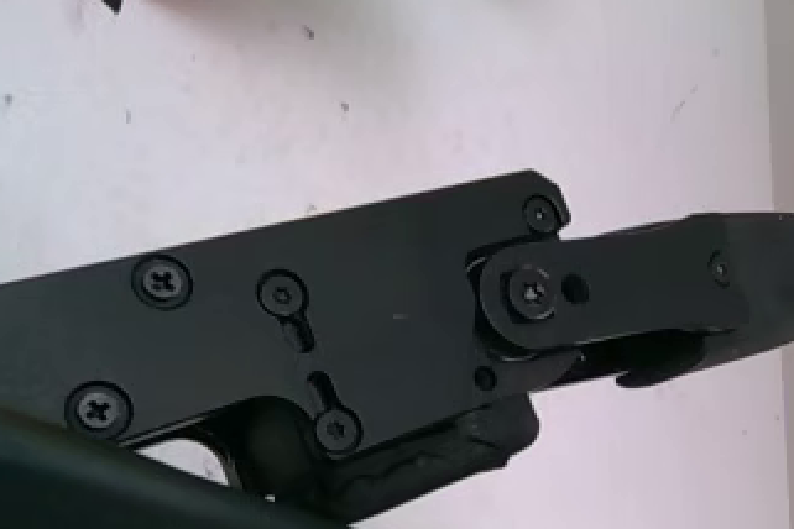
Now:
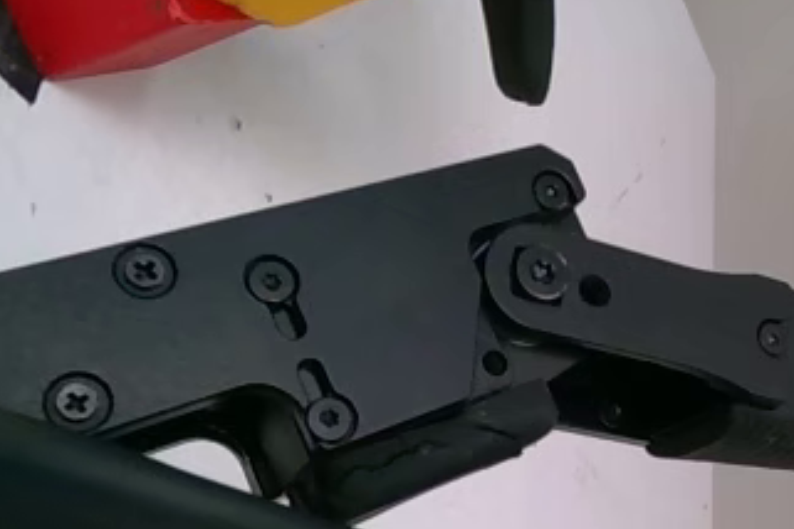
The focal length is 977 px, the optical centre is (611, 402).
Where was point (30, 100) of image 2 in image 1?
[115, 9]
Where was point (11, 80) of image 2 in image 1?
out of view
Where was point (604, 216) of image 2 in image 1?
[663, 129]
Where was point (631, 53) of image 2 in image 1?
out of view
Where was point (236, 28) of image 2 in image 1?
out of view
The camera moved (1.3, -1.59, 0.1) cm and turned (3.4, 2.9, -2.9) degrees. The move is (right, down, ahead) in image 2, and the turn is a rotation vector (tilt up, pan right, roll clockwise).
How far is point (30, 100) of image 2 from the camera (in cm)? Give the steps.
Match in image 1: (115, 9)
Lens distortion: small
Corrected for the turn = (115, 9) rotated by (-3.4, -2.9, 2.9) degrees = (83, 40)
Parallax in y = 40 - 100 = -60 px
Pixels from centre = 40 - 402 = -362 px
Depth = (focal length * move down - pixels from centre * move ahead) / parallax = (977 * (-1.59) - (-362) * 0.1) / (-60) = (-1553.43 - (-36.2)) / (-60) = -1517.23 / (-60) = 25.3 cm
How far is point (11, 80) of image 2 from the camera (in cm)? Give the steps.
Match in image 1: out of view, so can't triangulate
Depth by eye: about 24.1 cm
